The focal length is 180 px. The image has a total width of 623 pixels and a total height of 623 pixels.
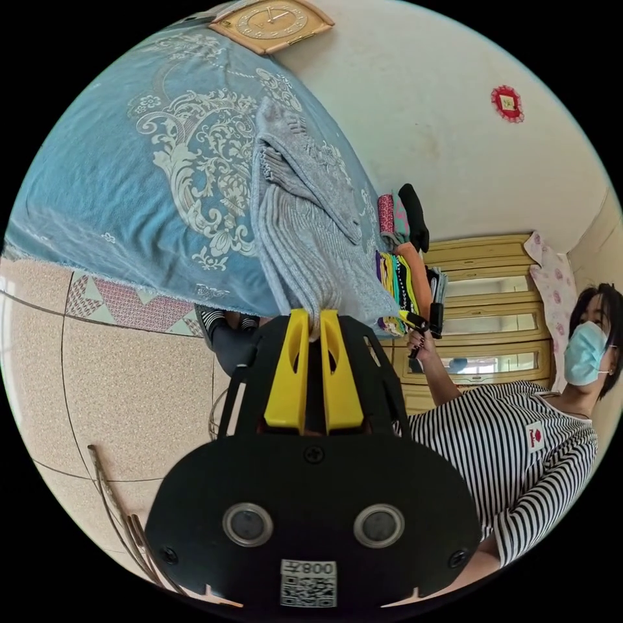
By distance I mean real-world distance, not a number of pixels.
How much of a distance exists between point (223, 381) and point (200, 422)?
25.3cm

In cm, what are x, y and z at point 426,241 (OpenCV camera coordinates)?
(83.5, -55.0, 113.0)

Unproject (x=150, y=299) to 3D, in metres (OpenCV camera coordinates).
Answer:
(-0.675, -0.069, 0.574)

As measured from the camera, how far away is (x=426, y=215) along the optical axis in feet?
4.731

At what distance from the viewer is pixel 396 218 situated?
109.9 cm

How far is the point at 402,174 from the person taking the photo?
1.031 meters

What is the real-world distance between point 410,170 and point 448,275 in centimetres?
121.5

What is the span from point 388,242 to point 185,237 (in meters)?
1.333

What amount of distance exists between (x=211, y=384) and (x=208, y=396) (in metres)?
0.064

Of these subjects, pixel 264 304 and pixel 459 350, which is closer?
pixel 264 304

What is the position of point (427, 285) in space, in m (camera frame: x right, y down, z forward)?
(0.619, -0.167, 0.865)

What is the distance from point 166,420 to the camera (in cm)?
57.8

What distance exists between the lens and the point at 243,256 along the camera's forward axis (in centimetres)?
28.5

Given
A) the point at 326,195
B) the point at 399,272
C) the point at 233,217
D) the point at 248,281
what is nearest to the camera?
the point at 233,217

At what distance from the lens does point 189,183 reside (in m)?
0.184

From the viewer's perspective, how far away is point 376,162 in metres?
0.972

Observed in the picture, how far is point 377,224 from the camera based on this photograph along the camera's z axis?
1.110 meters

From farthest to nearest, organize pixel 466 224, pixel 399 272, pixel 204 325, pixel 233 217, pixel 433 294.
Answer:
pixel 466 224
pixel 433 294
pixel 399 272
pixel 204 325
pixel 233 217

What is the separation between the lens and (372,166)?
1.011m

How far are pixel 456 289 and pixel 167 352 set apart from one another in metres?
2.470

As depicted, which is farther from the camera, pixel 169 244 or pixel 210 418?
pixel 210 418

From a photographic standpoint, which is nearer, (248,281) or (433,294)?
(248,281)

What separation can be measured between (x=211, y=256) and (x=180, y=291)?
196mm
